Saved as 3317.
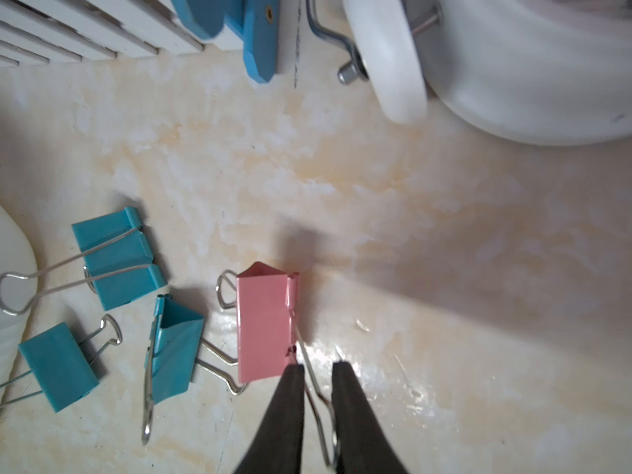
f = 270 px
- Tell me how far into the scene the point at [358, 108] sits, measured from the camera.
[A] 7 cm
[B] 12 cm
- B
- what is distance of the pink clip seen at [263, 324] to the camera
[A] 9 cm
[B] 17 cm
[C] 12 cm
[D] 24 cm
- C
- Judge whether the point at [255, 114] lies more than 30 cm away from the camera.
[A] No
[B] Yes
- A
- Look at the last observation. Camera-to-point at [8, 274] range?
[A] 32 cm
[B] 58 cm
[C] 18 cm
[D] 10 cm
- C
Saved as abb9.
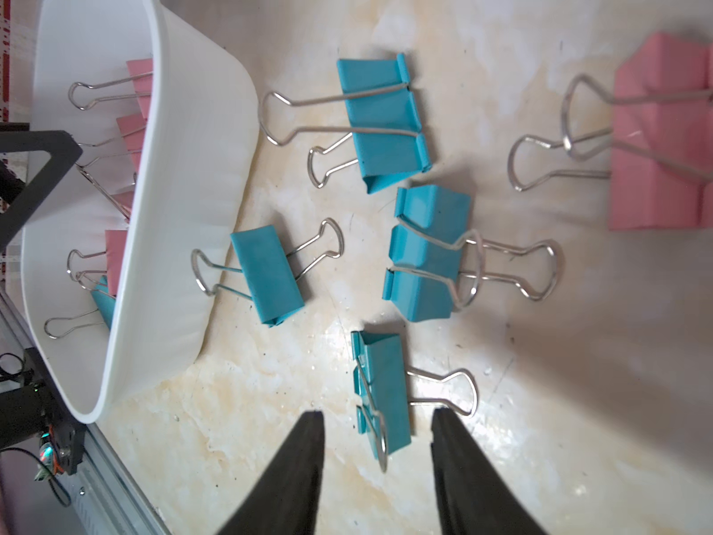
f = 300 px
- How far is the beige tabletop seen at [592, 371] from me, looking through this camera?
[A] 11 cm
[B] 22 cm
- A
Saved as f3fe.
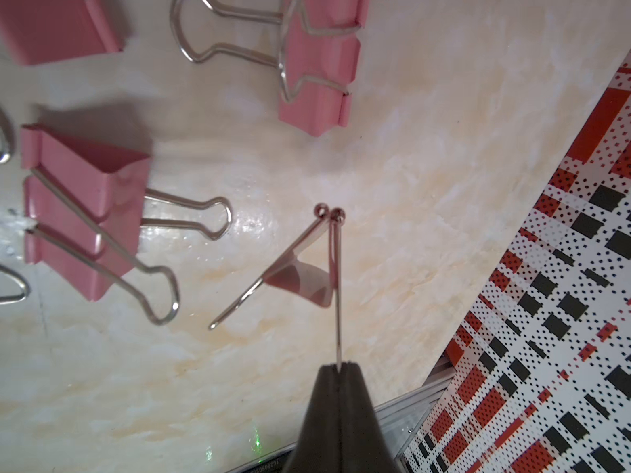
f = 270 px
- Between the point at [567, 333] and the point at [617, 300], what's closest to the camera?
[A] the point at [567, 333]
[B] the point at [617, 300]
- B
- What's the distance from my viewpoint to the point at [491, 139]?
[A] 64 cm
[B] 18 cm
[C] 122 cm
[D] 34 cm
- B
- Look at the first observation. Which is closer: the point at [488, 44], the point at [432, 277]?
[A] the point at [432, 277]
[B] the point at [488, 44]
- B
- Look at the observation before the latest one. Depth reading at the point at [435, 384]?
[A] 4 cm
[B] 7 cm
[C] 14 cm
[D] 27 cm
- C
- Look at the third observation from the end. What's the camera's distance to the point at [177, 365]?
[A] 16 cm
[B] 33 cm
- A
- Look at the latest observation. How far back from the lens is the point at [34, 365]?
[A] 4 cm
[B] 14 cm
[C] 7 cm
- B
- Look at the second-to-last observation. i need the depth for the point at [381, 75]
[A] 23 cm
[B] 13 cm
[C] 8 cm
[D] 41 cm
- B
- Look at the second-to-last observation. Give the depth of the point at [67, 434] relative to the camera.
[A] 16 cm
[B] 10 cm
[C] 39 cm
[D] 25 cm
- C
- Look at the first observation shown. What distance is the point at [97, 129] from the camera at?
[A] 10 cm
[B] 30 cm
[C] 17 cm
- C
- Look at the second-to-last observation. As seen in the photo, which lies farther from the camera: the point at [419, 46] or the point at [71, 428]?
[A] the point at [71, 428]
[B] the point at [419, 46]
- A
